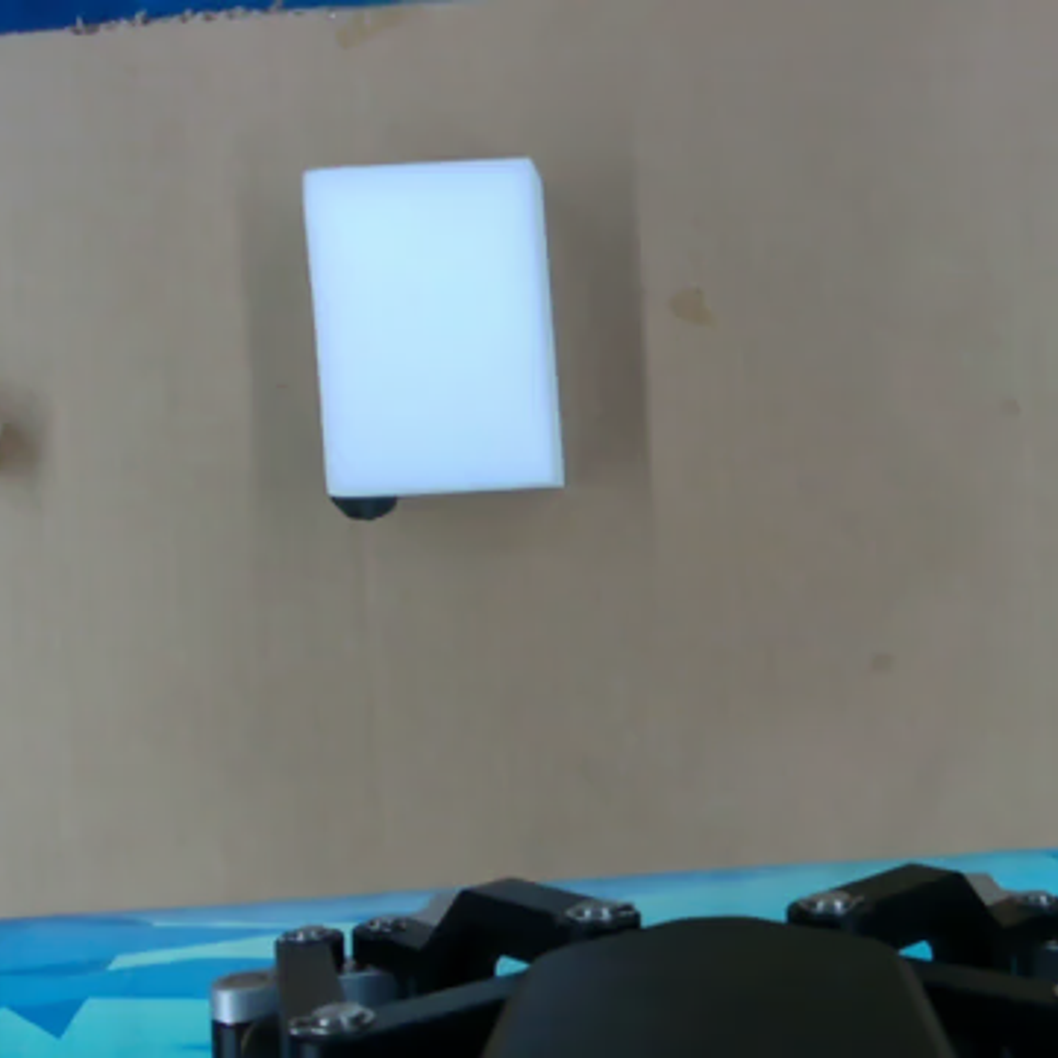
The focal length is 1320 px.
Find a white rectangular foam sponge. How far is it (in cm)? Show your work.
Location: (427, 233)
Edge pixels: (422, 165), (445, 491)
Span in pixels = √((445 - 422)² + (491 - 165)²) = 327 px
Real span ≈ 9.8 cm
Distance from the camera = focal length × real span / span in pixels = 1320 × 9.8 / 327 = 39.6 cm
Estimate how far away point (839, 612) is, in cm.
43.9
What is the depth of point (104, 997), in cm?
44.3
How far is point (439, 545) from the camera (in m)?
0.44
